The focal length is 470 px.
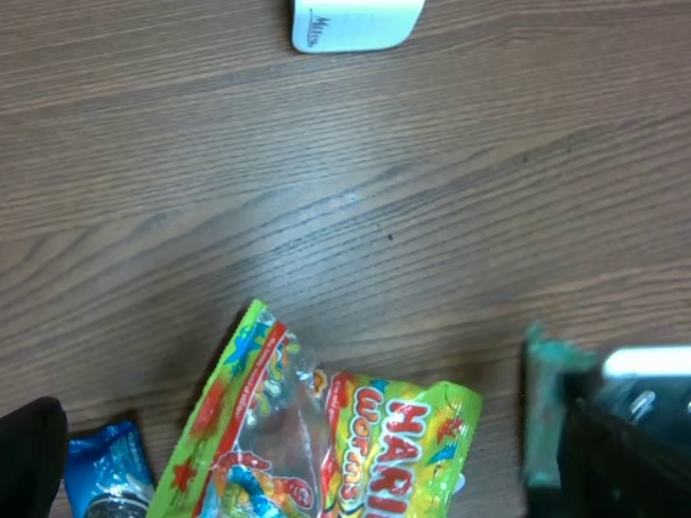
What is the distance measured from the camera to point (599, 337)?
393 millimetres

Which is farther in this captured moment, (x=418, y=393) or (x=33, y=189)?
(x=33, y=189)

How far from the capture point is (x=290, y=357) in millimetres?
294

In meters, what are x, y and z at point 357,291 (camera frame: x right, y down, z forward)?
(0.008, 0.024, 0.355)

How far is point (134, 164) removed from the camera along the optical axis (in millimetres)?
325

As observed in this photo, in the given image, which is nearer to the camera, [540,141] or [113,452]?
[113,452]

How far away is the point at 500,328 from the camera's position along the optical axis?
37.7cm

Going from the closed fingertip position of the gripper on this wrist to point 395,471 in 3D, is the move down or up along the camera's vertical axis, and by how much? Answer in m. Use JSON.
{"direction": "down", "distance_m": 0.092}

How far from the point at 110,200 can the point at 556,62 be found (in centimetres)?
36.6

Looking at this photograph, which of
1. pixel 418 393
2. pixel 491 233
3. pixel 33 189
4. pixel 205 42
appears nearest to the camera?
pixel 418 393

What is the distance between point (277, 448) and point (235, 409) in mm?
34

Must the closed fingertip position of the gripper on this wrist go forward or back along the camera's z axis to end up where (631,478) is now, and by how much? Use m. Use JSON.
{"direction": "back", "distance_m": 0.026}

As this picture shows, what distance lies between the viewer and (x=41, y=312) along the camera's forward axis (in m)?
0.31

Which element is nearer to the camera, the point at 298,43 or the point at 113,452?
the point at 113,452

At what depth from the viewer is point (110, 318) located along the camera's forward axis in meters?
0.32

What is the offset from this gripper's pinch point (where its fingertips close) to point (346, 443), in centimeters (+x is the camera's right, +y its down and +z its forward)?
(0.9, 7.6, 18.4)

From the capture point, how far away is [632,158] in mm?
404

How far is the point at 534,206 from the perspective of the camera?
1.265 feet

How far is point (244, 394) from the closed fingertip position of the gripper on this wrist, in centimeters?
20.2

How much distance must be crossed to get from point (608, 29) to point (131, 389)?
0.47 metres

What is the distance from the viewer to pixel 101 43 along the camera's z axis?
32.3cm

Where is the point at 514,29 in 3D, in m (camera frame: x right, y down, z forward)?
(0.135, -0.185, 0.387)

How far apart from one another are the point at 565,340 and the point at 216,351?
0.27m

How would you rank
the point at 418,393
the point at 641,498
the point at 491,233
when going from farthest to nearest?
the point at 491,233 → the point at 418,393 → the point at 641,498

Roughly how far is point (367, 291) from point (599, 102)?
24.9 cm

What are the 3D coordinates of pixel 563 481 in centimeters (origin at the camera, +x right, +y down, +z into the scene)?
(3.9, 4.0, 8.6)

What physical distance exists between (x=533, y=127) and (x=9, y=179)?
397 millimetres
